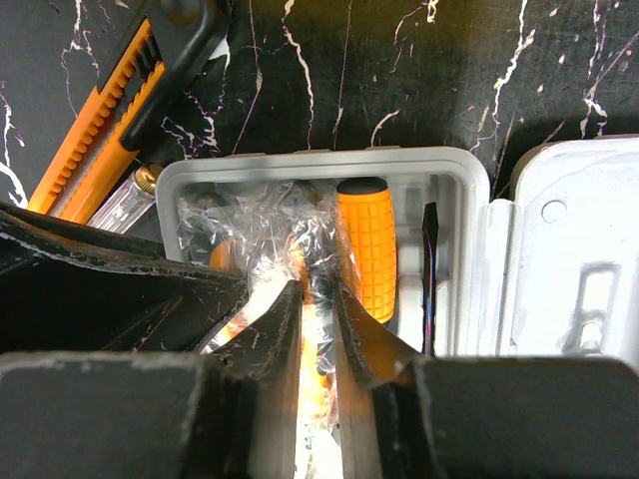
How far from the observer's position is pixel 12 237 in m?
0.084

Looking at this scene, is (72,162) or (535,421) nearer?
(535,421)

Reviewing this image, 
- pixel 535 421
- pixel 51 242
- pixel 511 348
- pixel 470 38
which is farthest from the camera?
pixel 511 348

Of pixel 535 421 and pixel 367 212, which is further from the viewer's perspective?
pixel 367 212

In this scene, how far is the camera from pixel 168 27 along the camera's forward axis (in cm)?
13.2

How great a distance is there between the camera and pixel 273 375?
6.5cm

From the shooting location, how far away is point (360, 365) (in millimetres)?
72

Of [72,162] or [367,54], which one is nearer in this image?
[367,54]

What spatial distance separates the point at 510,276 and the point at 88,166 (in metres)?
0.173

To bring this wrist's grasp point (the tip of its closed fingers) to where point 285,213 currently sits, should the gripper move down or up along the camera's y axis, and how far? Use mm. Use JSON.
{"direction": "up", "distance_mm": 30}

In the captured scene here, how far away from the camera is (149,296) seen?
0.123 metres

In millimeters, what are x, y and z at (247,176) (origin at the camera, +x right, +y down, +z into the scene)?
(-27, -24, 140)

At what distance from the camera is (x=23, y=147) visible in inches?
6.97

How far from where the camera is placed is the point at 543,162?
11.6 cm

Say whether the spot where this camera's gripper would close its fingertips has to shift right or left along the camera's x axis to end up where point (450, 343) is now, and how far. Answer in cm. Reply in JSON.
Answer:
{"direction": "right", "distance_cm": 5.4}

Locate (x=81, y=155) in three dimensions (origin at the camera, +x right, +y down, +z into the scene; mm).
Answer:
(-102, -37, 163)

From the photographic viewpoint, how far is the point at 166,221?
149mm

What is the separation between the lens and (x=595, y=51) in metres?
0.128

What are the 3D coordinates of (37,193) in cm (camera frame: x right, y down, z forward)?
(-12.7, -2.2, 17.2)

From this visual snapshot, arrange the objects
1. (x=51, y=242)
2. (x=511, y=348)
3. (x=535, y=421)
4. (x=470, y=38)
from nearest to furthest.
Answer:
(x=535, y=421) → (x=51, y=242) → (x=470, y=38) → (x=511, y=348)

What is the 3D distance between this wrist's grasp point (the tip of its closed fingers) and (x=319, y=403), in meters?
0.056

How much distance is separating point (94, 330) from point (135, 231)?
0.083m

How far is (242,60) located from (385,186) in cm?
7.3

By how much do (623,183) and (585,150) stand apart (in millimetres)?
34

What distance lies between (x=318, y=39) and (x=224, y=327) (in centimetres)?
11.8

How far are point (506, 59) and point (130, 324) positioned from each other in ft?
0.498

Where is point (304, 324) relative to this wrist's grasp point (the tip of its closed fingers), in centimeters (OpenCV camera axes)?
(-0.6, 1.3, 0.6)
